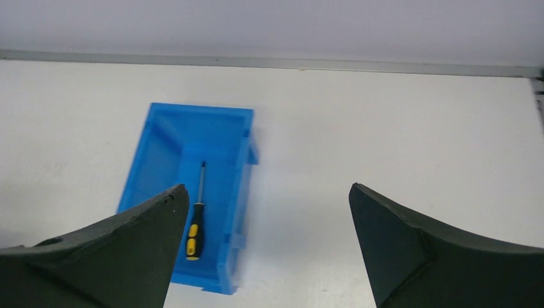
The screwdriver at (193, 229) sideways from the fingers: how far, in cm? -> left 11.6 cm
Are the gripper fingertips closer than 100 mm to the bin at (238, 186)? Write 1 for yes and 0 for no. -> 0
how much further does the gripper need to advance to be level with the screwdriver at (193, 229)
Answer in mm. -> around 94 mm
